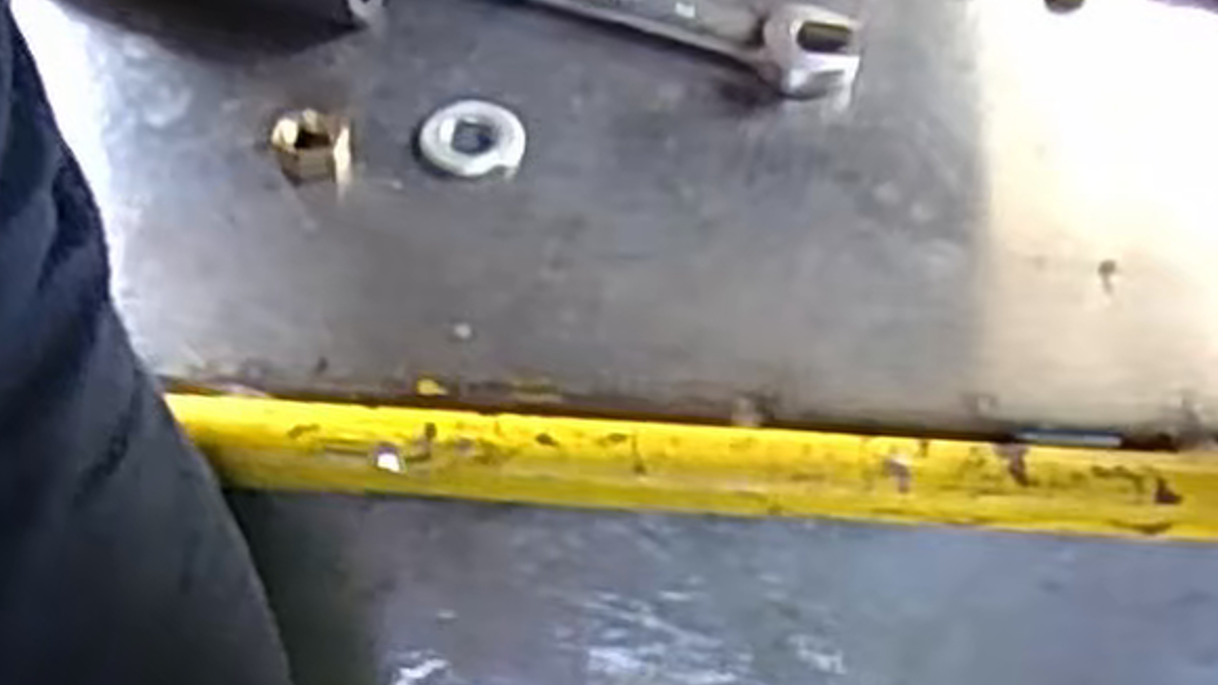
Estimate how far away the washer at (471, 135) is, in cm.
34.5
